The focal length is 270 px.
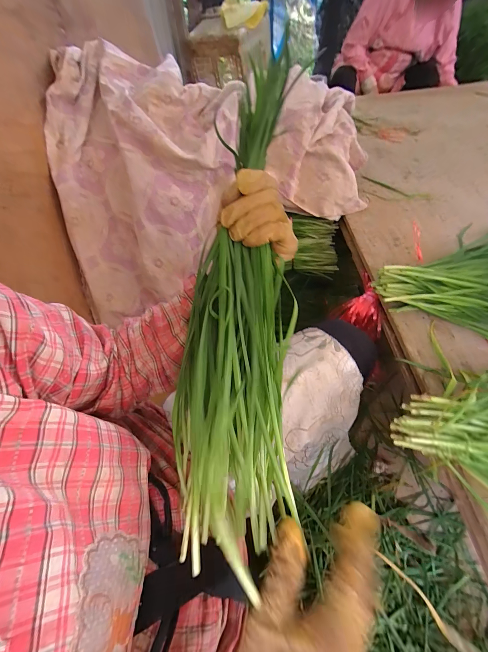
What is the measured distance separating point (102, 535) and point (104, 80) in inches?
34.34

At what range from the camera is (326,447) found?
0.519 meters

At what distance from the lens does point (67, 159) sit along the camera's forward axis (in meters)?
0.616

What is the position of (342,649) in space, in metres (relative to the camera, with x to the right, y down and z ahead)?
(0.056, 0.184, 0.155)

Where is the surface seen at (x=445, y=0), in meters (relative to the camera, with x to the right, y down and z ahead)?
(0.829, -1.337, 1.101)

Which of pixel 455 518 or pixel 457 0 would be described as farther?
pixel 457 0

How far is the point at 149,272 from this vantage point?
0.681 meters

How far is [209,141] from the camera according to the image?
576mm

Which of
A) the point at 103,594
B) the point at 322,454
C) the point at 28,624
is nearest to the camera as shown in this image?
the point at 28,624

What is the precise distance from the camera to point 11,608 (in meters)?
0.144

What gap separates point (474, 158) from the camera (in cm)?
73.7

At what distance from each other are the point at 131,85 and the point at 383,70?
4.152 feet

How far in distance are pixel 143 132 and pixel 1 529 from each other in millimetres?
692

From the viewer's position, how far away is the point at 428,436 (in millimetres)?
287

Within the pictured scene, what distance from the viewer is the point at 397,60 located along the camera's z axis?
121.5 cm

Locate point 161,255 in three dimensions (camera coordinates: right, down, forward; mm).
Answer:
(-200, -171, 653)

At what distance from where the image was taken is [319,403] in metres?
0.382

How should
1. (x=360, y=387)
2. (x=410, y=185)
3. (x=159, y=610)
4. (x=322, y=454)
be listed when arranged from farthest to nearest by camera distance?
(x=410, y=185) > (x=322, y=454) > (x=360, y=387) > (x=159, y=610)

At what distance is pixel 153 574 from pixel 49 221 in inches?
26.90

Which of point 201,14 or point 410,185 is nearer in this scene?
point 410,185

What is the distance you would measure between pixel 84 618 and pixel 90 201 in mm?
742

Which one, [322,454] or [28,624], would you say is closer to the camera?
[28,624]

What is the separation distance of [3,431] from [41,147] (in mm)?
687
